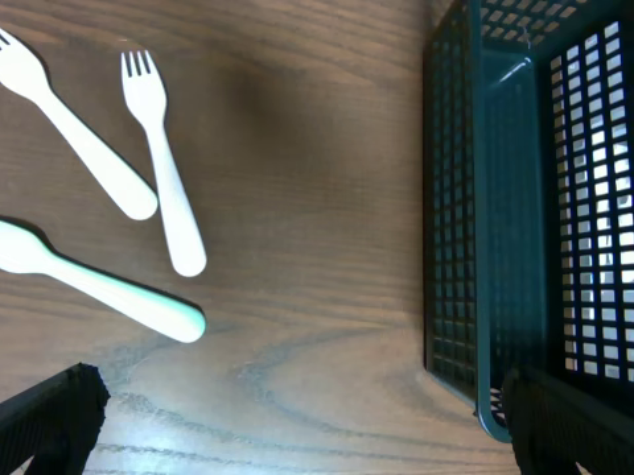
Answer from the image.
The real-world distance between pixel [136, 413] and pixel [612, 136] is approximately 0.357 m.
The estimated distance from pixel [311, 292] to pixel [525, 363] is 0.171 m.
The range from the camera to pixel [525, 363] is 0.323 m.
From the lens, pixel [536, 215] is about 0.343 m away.
